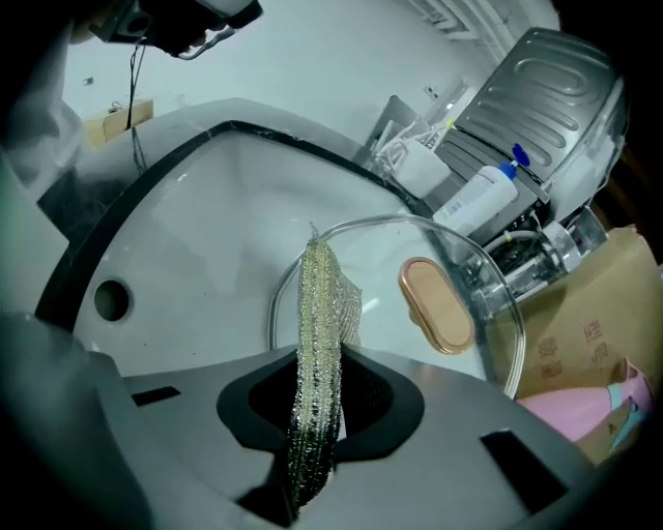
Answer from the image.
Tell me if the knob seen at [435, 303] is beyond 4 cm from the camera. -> Yes
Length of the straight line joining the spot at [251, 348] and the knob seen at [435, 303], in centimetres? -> 16.4
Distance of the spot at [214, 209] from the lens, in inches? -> 6.2
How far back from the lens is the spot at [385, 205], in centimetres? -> 27.1
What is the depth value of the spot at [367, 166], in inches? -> 9.8
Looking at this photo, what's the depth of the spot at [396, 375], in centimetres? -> 6.1
